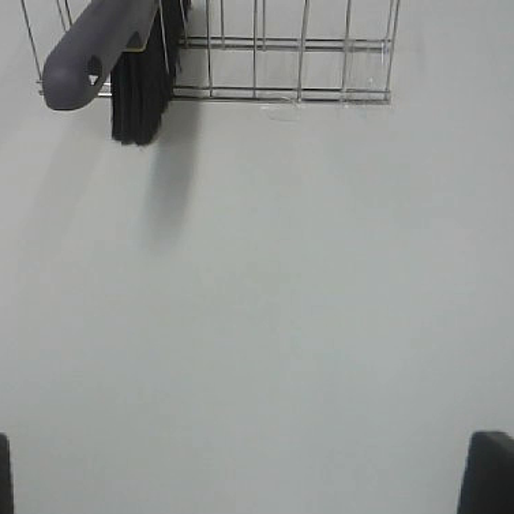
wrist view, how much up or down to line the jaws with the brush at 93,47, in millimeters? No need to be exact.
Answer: 69 mm up
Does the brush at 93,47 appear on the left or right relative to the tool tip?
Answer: left
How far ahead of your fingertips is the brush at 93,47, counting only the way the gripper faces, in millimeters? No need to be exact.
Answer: about 326 mm
